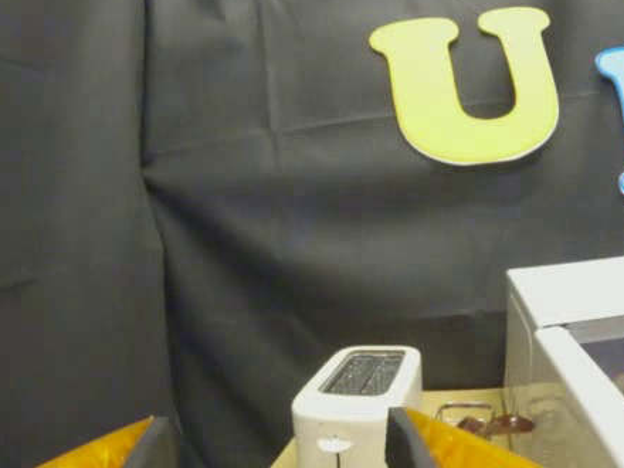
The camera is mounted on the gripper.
I want to know how far the spot at (145, 397) is from the camera.
A: 788 mm
B: 390 mm
-> A
I want to know how far the white toaster at pixel (348, 404) is from the camera.
A: 835 mm
B: 468 mm
-> B
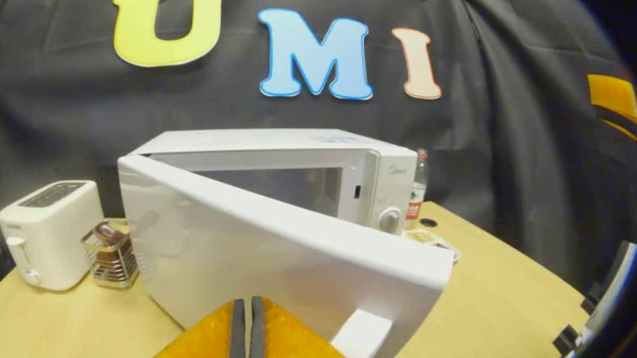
I want to know how far the spot at (169, 21) is from the camera.
A: 2195 mm
B: 262 mm
C: 1080 mm
D: 532 mm
-> D
I want to know how far the bottle at pixel (420, 187) is from the camera.
A: 1729 mm
B: 673 mm
C: 419 mm
D: 1078 mm
-> B
